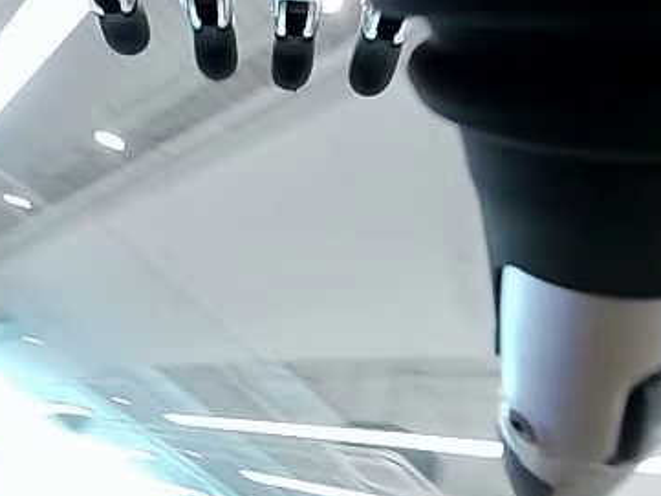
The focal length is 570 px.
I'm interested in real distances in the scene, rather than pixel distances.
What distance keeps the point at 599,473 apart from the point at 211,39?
150 millimetres

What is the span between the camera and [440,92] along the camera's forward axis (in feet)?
0.219

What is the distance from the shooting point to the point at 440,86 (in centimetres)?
6.6

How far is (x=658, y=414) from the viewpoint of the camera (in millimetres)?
115

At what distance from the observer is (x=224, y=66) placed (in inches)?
7.17

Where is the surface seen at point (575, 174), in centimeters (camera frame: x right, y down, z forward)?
(3.3, -1.0, 8.3)

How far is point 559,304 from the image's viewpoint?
105 mm

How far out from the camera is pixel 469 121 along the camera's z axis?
0.069 m

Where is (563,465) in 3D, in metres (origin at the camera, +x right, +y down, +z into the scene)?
(0.044, 0.042, 0.120)

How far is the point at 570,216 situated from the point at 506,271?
0.023 m

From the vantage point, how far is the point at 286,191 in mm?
2324

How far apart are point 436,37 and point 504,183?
0.021m

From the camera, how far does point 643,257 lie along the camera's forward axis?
93 mm

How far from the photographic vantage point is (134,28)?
0.156 meters

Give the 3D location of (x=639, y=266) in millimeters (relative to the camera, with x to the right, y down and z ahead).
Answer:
(46, 2, 94)

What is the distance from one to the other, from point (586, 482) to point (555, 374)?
0.024 meters

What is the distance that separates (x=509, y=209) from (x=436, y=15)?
30 mm

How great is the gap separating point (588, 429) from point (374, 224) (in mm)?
2152
